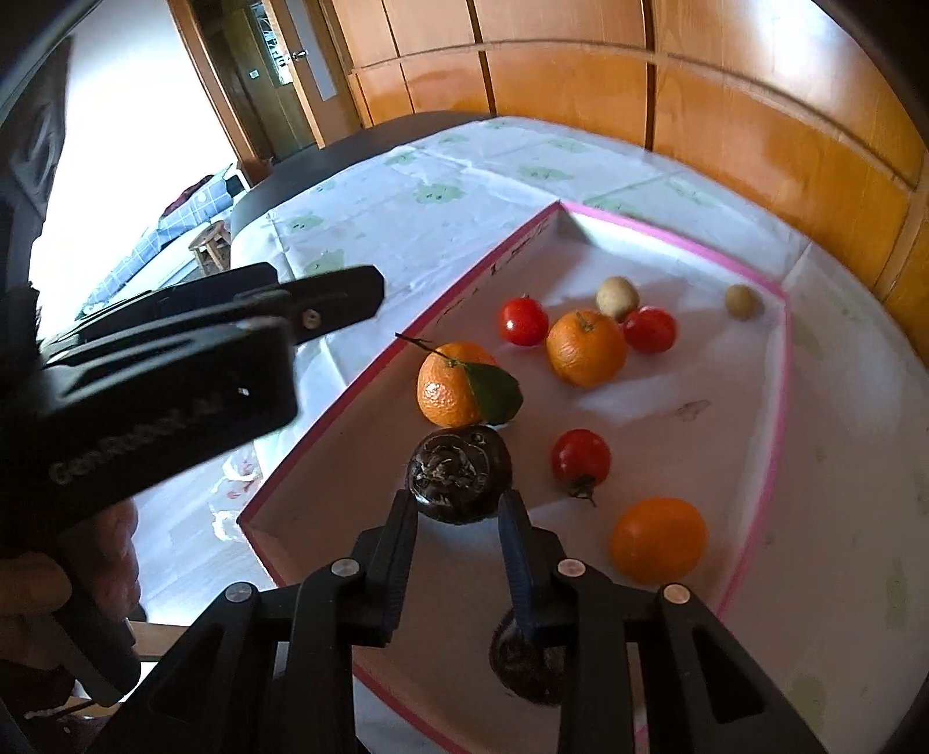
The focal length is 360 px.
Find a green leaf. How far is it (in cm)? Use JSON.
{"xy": [494, 388], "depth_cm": 15.2}
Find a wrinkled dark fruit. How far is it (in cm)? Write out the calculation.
Position in the image: (459, 472)
Edge pixels: (405, 481), (511, 470)
Size in pixels = sqrt((511 - 405)^2 + (481 - 470)^2) = 107 px
Real size ≈ 4.4 cm
Distance from the camera = focal length * real size / size in pixels = 360 * 4.4 / 107 = 14.8 cm
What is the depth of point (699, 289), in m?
0.198
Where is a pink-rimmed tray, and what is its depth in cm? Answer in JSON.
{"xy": [691, 420], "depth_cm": 15.6}
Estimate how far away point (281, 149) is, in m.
2.742
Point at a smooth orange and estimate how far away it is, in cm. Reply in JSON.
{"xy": [585, 344], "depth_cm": 15.2}
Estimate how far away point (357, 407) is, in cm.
17.6
